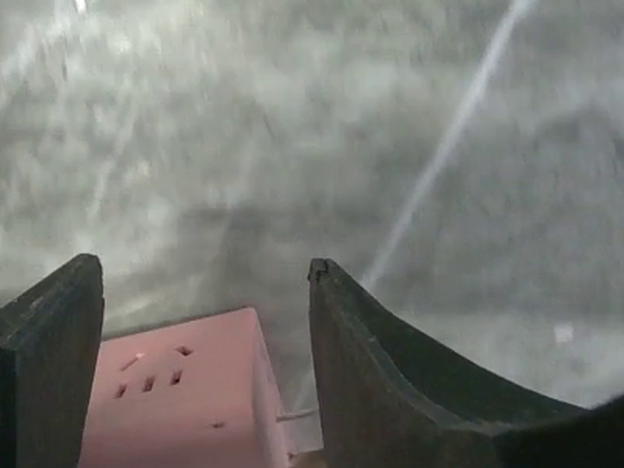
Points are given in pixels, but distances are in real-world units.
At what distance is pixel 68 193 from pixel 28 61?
0.037 meters

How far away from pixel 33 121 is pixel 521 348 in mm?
141

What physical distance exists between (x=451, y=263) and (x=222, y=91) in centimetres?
7.2

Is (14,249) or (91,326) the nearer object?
(91,326)

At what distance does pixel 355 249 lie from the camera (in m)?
0.179

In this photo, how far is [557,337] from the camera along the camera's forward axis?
18.2cm

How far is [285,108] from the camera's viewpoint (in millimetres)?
170

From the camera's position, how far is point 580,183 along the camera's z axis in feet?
0.559

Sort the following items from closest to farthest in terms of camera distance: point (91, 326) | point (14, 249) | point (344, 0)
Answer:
1. point (91, 326)
2. point (344, 0)
3. point (14, 249)

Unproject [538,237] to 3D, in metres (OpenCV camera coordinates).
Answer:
(0.055, 0.000, 0.175)

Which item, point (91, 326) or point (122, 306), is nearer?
point (91, 326)

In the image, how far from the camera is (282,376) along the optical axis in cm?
19.1

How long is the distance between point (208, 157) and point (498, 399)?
11.5 centimetres

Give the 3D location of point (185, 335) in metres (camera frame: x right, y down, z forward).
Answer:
(-0.034, 0.027, 0.180)

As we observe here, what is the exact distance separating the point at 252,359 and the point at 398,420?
9.8cm

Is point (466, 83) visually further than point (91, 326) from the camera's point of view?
Yes

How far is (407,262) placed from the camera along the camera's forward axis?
0.587ft

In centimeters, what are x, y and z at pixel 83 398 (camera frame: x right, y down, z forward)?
(-4.2, 3.0, 12.4)

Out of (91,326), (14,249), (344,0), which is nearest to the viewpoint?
(91,326)

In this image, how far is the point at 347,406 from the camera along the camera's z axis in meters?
0.098

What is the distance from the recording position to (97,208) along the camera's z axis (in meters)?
0.181

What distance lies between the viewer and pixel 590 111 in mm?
166

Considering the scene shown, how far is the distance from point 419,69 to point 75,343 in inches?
4.00
